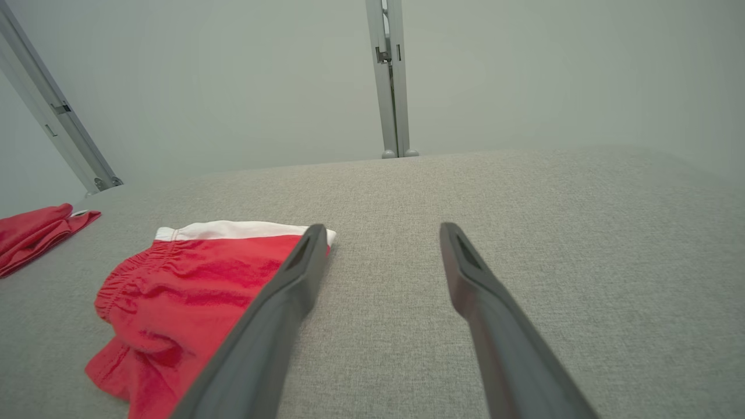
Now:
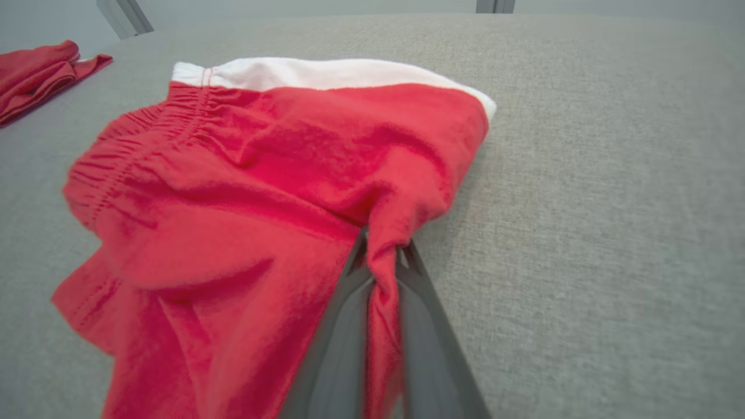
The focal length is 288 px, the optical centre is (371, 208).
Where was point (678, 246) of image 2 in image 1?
hidden
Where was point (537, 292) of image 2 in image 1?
[393, 324]
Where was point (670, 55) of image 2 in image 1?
[473, 182]
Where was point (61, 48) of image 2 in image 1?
[59, 209]
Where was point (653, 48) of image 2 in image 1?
[465, 179]
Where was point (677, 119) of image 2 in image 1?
[468, 222]
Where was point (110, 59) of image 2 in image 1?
[99, 214]
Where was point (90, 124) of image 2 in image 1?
[97, 268]
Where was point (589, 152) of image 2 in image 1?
[422, 248]
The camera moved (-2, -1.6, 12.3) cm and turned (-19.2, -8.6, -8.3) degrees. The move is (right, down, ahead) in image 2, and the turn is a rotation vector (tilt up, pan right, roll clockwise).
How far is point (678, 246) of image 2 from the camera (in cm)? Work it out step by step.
Same point in image 1: hidden, so can't triangulate
Estimated depth ≈ 11.0 cm
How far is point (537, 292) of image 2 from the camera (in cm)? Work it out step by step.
Same point in image 1: (393, 324)
Lens distortion: small
Corrected for the turn = (393, 324) rotated by (19.2, 8.6, 8.3) degrees = (425, 228)
Parallax in x = 425 - 537 = -112 px
Pixels from centre = 425 - 371 = 54 px
Depth = (focal length * move right - pixels from centre * move ahead) / parallax = (288 * (-2) - 54 * 12.3) / (-112) = (-576 - 664.2) / (-112) = -1240.2 / (-112) = 11.1 cm
